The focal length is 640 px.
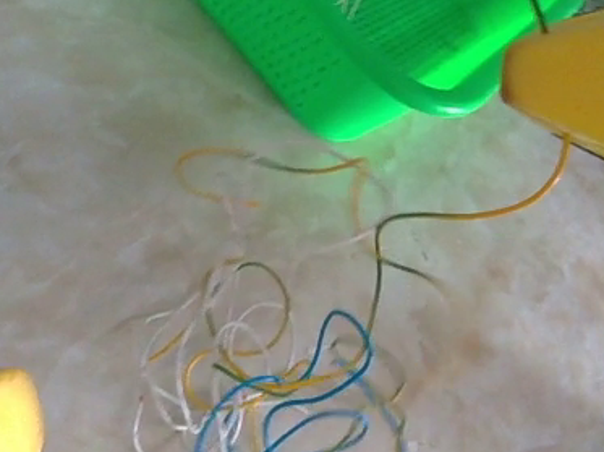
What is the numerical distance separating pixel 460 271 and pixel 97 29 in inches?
10.49

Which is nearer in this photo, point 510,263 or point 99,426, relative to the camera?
point 99,426

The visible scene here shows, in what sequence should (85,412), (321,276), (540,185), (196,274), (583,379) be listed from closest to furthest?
(85,412) < (196,274) < (321,276) < (583,379) < (540,185)

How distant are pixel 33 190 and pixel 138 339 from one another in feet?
0.264

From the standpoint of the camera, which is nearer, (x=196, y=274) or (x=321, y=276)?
(x=196, y=274)

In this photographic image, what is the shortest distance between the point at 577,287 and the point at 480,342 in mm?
138

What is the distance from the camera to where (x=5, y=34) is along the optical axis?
316 mm

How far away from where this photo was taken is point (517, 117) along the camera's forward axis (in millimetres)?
560

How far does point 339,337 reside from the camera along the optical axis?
34.4 centimetres

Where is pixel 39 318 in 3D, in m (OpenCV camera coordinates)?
(-0.105, 0.037, 0.268)

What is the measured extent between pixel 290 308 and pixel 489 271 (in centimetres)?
17.1

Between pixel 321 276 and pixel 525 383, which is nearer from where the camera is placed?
pixel 321 276

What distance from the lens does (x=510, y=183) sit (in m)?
0.504

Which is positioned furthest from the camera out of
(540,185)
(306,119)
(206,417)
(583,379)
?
(540,185)

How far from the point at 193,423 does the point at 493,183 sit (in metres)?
0.307

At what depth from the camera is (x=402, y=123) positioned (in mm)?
460

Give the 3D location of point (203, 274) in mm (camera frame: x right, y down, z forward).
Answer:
(-47, 23, 317)

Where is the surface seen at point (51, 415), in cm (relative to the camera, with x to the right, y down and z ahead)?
(-9.4, 7.1, 25.4)

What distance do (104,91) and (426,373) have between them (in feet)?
0.765

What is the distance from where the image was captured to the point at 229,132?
1.199ft

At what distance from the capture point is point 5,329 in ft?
0.850

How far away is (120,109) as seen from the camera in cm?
33.2

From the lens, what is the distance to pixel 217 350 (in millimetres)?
303
